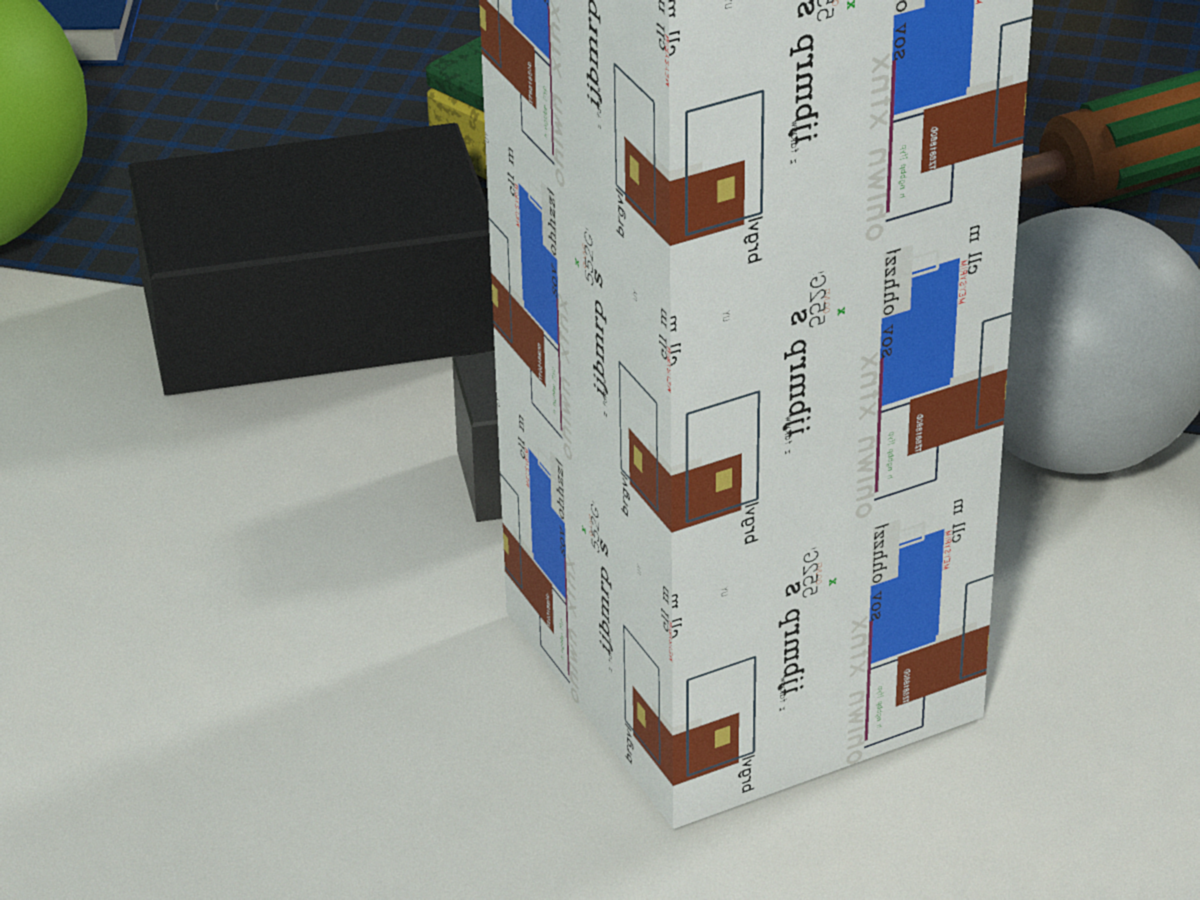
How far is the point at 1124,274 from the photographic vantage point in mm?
671

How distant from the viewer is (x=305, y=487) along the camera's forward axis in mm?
707

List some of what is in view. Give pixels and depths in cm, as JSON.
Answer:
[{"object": "ball", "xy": [1100, 342], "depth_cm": 66.8}]

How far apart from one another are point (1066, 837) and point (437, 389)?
0.639ft

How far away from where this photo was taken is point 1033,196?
79.7 cm

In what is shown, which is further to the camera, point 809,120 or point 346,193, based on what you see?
point 346,193

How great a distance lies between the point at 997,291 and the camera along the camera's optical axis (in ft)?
1.903

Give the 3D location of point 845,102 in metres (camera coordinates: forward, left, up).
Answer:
(0.540, -0.041, 0.058)

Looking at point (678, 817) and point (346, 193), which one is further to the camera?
point (346, 193)

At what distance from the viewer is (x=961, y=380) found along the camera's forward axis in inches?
23.15

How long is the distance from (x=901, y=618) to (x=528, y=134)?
11.7 centimetres

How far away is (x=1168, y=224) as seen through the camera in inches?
30.94

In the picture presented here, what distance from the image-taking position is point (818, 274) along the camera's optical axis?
0.558m

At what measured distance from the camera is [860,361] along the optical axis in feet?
1.882

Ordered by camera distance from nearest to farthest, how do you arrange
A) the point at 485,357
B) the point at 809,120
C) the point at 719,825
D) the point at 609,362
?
the point at 809,120 < the point at 609,362 < the point at 719,825 < the point at 485,357

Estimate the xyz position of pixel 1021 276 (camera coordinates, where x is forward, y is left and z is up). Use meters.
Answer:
(0.677, -0.087, 0.036)

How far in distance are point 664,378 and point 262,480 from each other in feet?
0.573

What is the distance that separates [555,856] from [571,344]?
0.098 m
